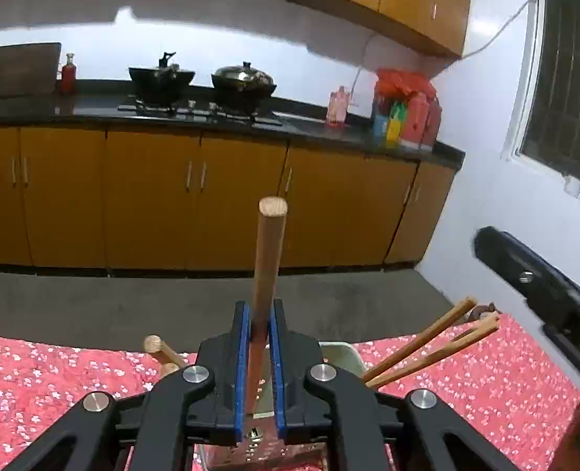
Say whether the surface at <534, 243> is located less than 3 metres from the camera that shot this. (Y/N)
Y
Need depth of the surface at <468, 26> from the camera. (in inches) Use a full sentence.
Along the camera's viewing axis, the surface at <468, 26> is 61.3 inches out.
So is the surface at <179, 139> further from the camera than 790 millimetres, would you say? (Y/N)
Y
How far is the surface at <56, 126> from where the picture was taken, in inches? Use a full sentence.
Relative to the camera, the surface at <56, 126> sits at a depth of 36.3 inches.
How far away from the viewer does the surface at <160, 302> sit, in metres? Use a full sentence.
Looking through the camera, the surface at <160, 302> is about 1.297 metres away.
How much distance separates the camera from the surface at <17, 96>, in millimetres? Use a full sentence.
The camera sees the surface at <17, 96> at a depth of 1111 millimetres.
